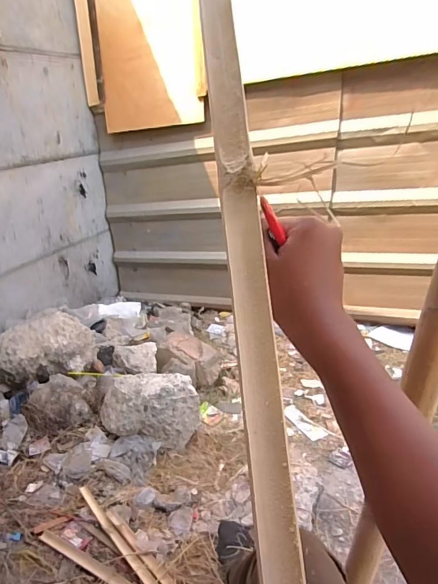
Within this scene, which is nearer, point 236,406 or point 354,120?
point 236,406

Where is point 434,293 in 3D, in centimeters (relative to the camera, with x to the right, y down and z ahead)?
(21.2, 1.2, 44.4)

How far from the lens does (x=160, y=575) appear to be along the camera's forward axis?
2.599 ft

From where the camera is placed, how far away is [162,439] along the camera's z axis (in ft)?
4.016

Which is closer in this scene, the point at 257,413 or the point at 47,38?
the point at 257,413

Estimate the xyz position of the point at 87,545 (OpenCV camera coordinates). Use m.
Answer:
(-0.349, 0.677, 0.875)

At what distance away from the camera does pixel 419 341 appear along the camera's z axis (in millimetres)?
458

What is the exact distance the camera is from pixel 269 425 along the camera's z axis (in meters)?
0.270

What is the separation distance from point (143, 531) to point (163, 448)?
0.334 meters

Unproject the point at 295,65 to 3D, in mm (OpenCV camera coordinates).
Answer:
(253, -793, 1778)

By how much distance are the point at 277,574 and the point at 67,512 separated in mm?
986

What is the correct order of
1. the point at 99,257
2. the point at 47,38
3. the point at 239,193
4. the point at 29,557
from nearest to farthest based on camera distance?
the point at 239,193, the point at 29,557, the point at 47,38, the point at 99,257

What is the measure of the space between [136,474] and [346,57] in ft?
5.396

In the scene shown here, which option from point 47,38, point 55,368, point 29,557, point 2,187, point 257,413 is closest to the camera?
point 257,413

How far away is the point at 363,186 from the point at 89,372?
55.18 inches

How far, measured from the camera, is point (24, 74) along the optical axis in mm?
1756

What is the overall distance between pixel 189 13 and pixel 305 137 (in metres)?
0.669

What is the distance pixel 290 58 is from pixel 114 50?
0.783 metres

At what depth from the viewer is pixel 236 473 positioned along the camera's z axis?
1.155 meters

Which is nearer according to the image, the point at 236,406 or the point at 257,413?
the point at 257,413

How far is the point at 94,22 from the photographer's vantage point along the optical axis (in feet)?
6.453

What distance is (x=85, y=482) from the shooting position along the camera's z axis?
1.072 meters

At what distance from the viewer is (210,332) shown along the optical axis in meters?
2.006
